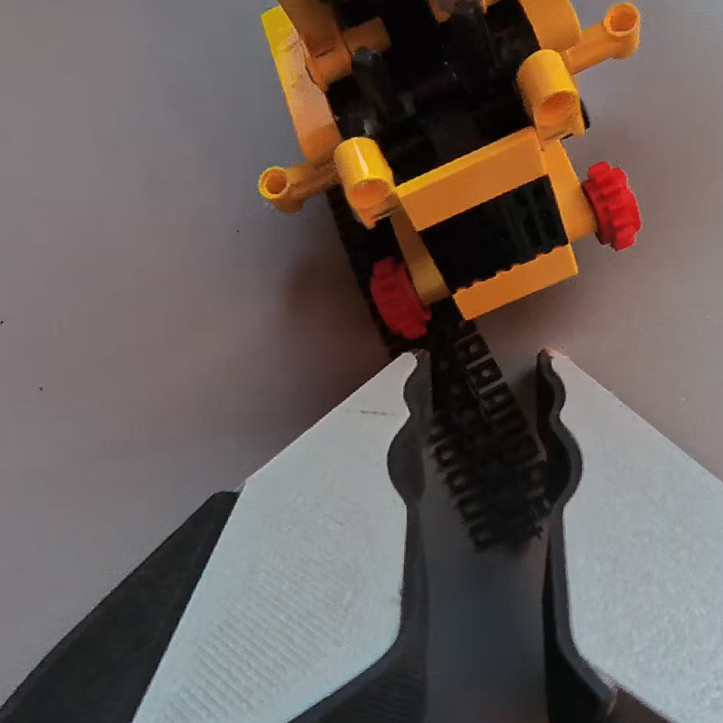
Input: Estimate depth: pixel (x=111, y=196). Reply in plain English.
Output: 20.1 cm.
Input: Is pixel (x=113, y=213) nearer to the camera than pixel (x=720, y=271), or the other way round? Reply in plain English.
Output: That would be pixel (x=720, y=271).
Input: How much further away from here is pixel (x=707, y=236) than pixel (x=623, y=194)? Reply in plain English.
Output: The gap is 2.1 cm.
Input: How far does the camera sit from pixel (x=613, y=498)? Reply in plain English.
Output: Its depth is about 8.8 cm.
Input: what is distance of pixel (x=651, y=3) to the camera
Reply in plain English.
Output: Around 17.5 cm.
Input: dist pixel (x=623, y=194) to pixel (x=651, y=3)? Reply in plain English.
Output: I'd say 7.9 cm.
